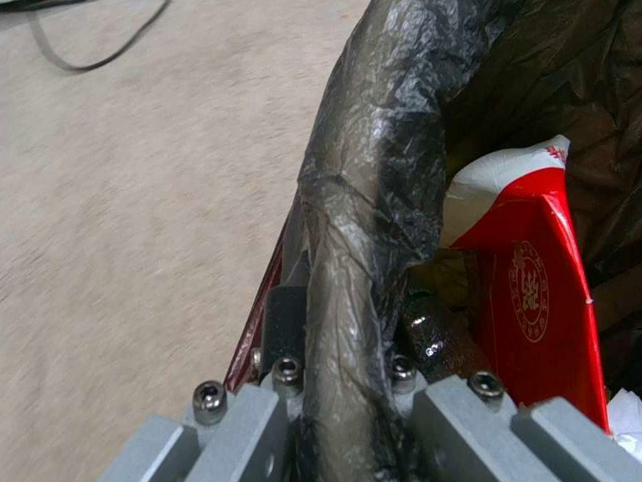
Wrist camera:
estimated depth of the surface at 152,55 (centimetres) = 72.0
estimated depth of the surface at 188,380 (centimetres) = 44.4
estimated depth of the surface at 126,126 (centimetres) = 63.6
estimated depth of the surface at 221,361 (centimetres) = 45.1
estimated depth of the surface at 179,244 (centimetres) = 52.5
